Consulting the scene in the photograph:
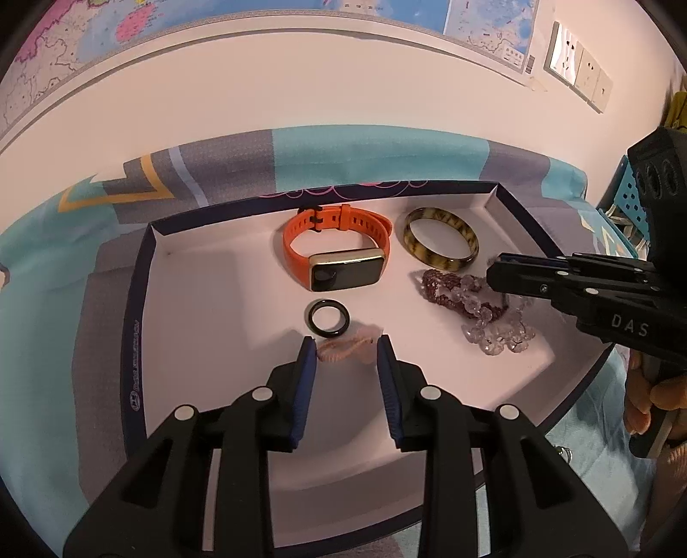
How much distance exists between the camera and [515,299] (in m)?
0.161

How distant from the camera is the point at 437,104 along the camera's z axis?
0.741 feet

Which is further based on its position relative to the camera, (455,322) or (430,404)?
(455,322)

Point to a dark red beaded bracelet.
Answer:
[447,292]

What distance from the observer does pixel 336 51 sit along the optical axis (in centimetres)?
16.4

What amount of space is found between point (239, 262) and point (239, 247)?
0.012 m

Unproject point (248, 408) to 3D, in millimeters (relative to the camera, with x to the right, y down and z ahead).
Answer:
(-30, 41, 70)

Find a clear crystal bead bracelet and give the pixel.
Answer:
(498, 331)

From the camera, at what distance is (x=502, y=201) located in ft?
0.707

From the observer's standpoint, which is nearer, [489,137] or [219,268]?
[219,268]

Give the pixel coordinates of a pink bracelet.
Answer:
(348, 346)

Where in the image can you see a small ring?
(565, 453)

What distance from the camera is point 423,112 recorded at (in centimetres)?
23.1

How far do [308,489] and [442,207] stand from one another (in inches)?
8.82

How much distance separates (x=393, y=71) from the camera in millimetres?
189

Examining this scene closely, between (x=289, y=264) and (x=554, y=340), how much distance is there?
0.197m

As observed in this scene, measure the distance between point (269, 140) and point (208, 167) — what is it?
2.28 inches

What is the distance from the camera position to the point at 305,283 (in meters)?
0.148

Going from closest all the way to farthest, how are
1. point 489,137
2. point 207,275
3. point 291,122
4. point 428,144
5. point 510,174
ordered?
point 207,275 → point 291,122 → point 428,144 → point 489,137 → point 510,174

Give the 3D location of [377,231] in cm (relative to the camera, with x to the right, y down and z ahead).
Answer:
(2.1, -3.0, 17.4)

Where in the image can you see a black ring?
(329, 318)

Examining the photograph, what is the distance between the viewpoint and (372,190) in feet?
0.600

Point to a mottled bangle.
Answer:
[442,243]
